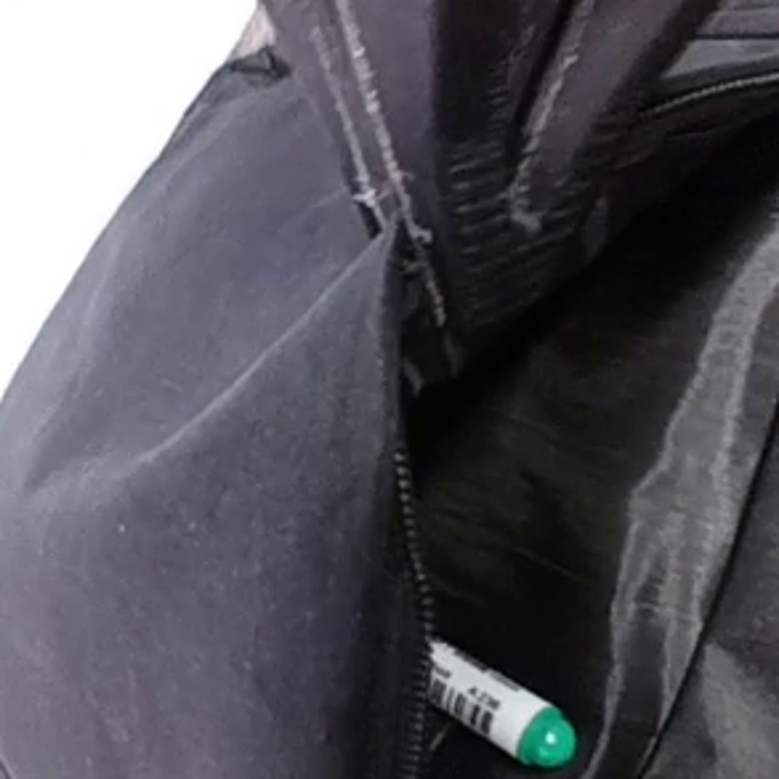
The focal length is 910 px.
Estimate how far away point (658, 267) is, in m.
0.168
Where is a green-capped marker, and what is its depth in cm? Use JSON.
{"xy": [501, 711], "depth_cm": 16.2}
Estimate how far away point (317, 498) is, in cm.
11.3
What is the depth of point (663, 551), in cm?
15.9
